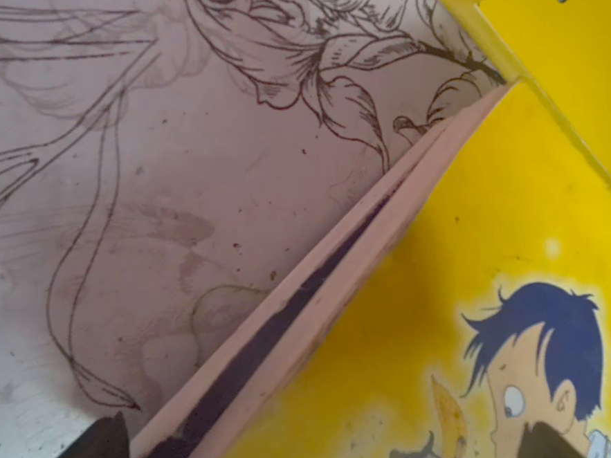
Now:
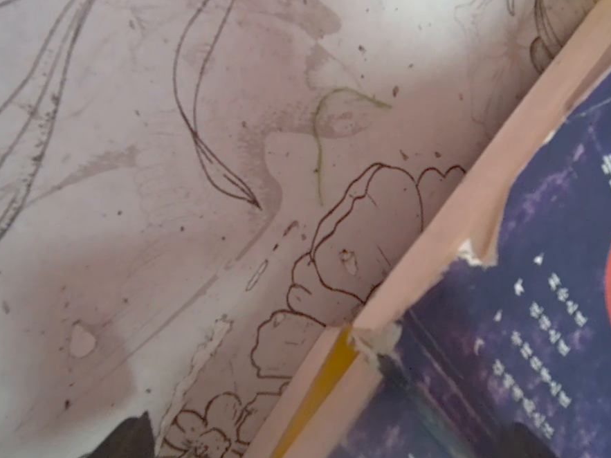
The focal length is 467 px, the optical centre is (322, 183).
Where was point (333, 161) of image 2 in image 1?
[212, 352]
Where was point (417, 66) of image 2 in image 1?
[294, 248]
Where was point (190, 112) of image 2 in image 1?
[65, 341]
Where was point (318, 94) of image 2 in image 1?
[194, 296]
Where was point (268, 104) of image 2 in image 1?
[143, 317]
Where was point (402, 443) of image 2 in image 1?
out of view
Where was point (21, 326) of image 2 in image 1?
out of view
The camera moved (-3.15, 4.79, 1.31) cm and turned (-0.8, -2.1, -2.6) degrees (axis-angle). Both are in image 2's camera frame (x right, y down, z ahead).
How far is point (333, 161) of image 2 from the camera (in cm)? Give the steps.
Match in image 1: (212, 352)
Lens distortion: small, but non-square pixels can throw off triangulation
Depth by eye ≈ 12.4 cm
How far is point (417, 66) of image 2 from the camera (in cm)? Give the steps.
Match in image 1: (294, 248)
Lens distortion: small, but non-square pixels can throw off triangulation
Depth by eye ≈ 13.4 cm
